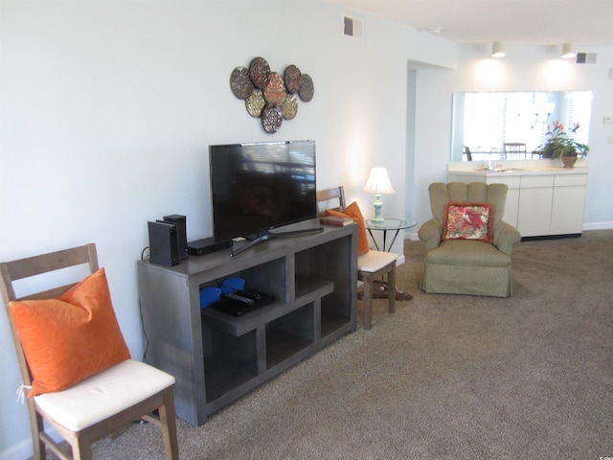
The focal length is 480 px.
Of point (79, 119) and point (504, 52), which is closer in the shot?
point (79, 119)

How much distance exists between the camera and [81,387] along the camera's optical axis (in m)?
1.84

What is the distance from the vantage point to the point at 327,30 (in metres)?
3.69

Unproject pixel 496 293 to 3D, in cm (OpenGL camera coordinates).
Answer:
(162, -54, -408)

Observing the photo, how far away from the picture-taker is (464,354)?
10.1 feet

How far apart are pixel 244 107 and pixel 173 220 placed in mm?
1015

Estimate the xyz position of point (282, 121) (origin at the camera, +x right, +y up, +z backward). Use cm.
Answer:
(-17, 76, -336)

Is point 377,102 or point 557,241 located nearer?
point 377,102

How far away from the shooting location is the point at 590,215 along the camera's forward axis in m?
6.71

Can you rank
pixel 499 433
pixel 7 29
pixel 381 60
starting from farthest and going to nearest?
1. pixel 381 60
2. pixel 499 433
3. pixel 7 29

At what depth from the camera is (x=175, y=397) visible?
243 centimetres

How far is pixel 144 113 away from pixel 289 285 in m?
1.24

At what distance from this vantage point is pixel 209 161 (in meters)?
2.59

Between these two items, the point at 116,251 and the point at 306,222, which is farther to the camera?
the point at 306,222

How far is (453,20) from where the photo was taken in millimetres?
4500

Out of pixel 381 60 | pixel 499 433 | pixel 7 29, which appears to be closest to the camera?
pixel 7 29

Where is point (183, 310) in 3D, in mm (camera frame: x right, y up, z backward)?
(-579, -381, -2250)

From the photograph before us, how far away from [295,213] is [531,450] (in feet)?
5.92

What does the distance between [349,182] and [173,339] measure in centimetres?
229

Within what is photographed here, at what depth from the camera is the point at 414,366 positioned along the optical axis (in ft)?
9.59

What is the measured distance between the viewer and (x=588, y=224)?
673cm

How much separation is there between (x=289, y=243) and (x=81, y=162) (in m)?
1.18

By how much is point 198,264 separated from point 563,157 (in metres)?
5.56
